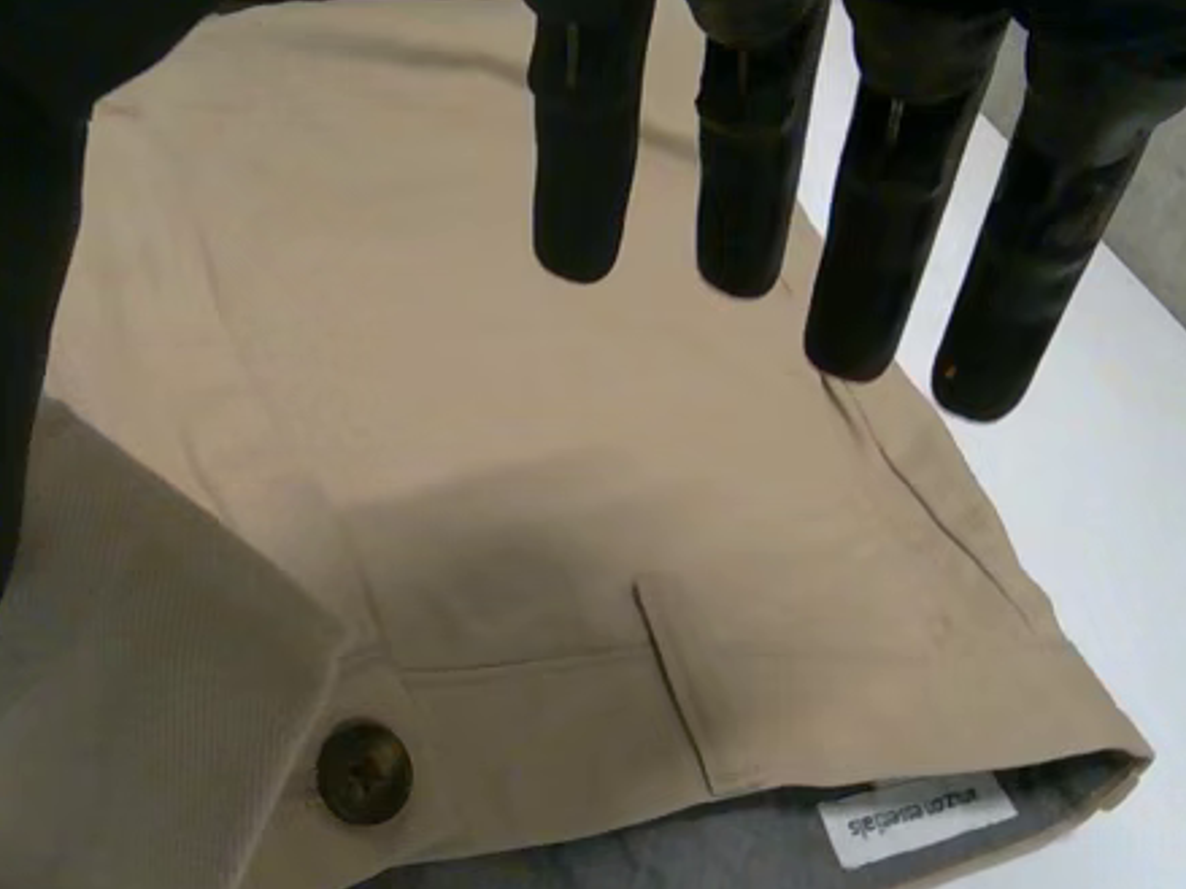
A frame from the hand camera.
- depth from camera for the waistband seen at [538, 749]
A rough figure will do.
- 9 inches
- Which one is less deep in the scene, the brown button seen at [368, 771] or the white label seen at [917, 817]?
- The brown button
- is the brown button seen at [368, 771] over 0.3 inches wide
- Yes
